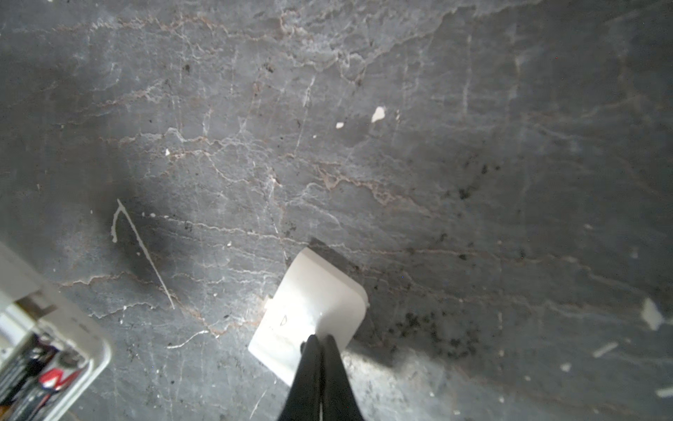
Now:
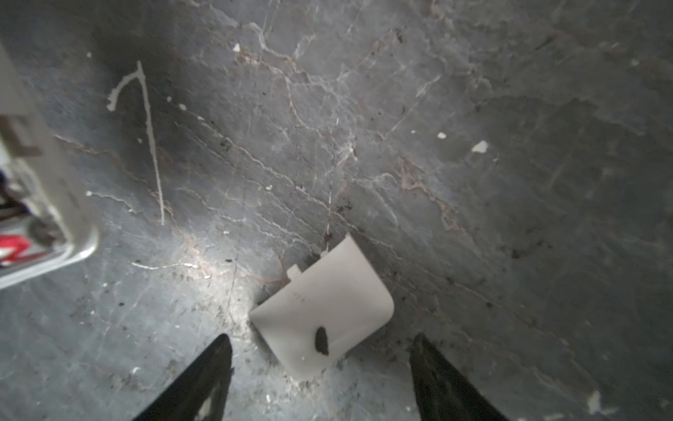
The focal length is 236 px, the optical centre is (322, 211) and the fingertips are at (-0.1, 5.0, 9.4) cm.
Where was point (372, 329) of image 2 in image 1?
[355, 328]
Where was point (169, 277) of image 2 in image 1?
[193, 348]
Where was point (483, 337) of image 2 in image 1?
[474, 292]
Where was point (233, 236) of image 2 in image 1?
[221, 295]
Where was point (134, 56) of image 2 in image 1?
[114, 197]
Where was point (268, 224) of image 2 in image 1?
[241, 273]
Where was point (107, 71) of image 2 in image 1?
[104, 216]
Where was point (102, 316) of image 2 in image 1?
[165, 396]
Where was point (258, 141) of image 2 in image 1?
[208, 212]
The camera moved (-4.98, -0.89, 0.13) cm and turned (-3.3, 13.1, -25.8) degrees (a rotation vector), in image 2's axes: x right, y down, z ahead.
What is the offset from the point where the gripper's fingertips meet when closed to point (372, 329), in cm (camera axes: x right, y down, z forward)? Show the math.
In image 1: (355, 328)
Lens distortion: small
Without the rotation = (355, 328) rotated by (3.3, -13.1, 25.8) degrees = (252, 305)
Disparity in x = 252 - 372 = -120 px
Pixels from centre = 252 - 322 = -70 px
Depth = (focal length × move right - pixels from centre × move ahead) / disparity = (236 × (-4.98) - (-70) × 0.13) / (-120) = (-1175.28 - (-9.1)) / (-120) = -1166.18 / (-120) = 9.7 cm
Right of the camera ≈ 2.1 cm
Down from the camera ≈ 4.6 cm
From the fingertips = (right, down, depth) - fingertips = (2.1, 4.6, 9.7) - (-0.1, 5.0, 9.4) = (2.2, -0.4, 0.3) cm
Between the fingers? maybe
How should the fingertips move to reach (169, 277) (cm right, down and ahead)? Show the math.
In image 1: (193, 348)
Lens distortion: small
Without the rotation = (193, 348) rotated by (3.3, -13.1, 25.8) degrees = (61, 262)
Disparity in x = 61 - 169 = -108 px
Pixels from centre = 61 - 322 = -261 px
Depth = (focal length × move right - pixels from centre × move ahead) / disparity = (236 × (-4.98) - (-261) × 0.13) / (-108) = (-1175.28 - (-33.93)) / (-108) = -1141.35 / (-108) = 10.6 cm
Right of the camera ≈ -6.9 cm
Down from the camera ≈ 2.8 cm
From the fingertips = (right, down, depth) - fingertips = (-6.9, 2.8, 10.6) - (-0.1, 5.0, 9.4) = (-6.8, -2.2, 1.2) cm
Between the fingers? no
